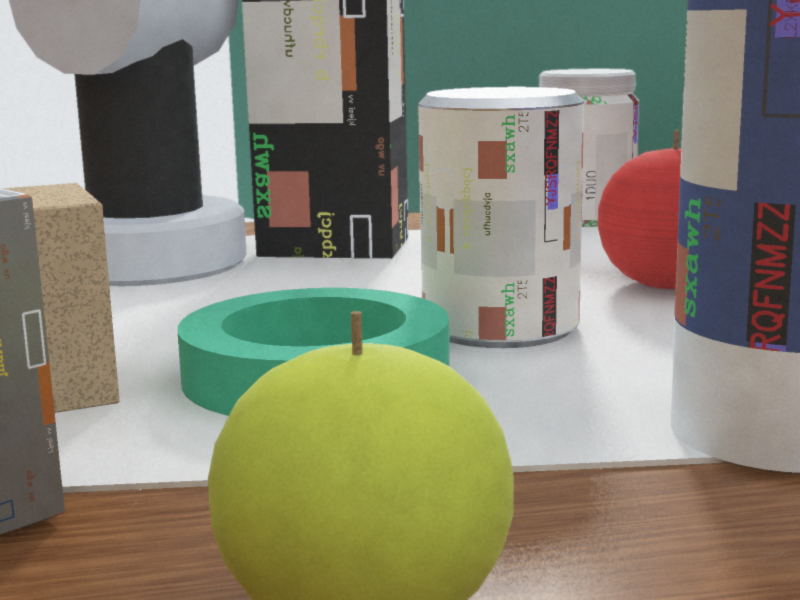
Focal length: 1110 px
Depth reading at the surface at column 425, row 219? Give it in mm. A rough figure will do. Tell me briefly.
499 mm, roughly.
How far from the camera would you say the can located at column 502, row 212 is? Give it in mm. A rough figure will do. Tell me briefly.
It's about 473 mm away.
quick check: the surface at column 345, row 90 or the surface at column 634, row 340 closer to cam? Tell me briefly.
The surface at column 634, row 340, it seems.
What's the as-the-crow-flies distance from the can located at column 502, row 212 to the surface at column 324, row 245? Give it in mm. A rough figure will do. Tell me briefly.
Approximately 229 mm.
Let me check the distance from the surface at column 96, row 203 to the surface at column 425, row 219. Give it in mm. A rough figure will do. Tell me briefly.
approx 152 mm
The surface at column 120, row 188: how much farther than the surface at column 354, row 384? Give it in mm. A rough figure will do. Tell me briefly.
383 mm behind.
